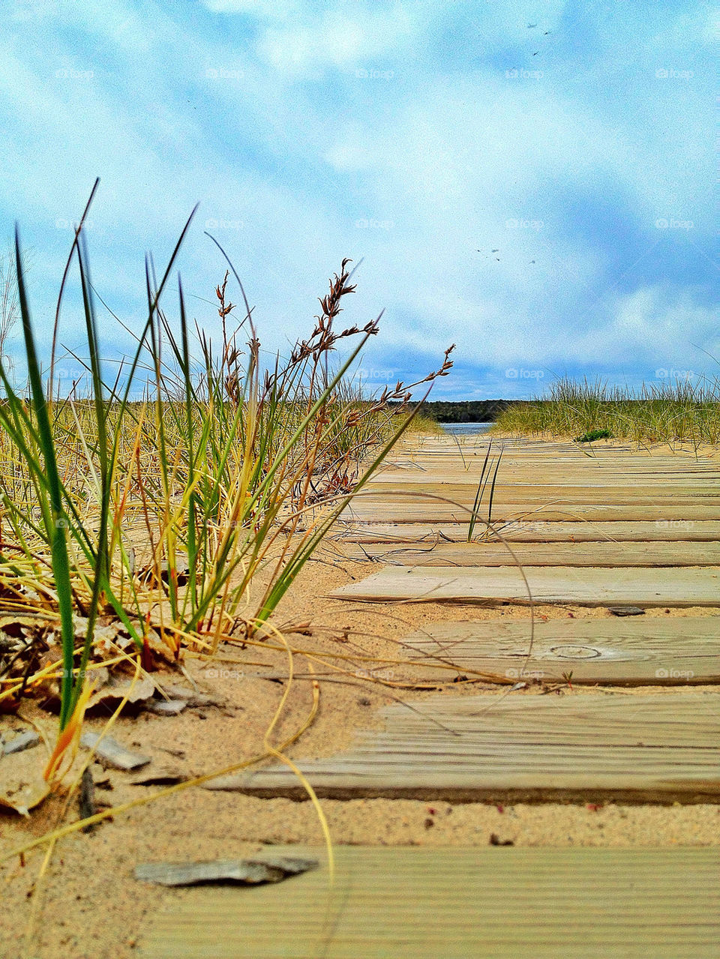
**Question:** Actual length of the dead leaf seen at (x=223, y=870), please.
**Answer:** 2.4 in

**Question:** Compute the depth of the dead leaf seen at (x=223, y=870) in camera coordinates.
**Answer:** 10.7 in

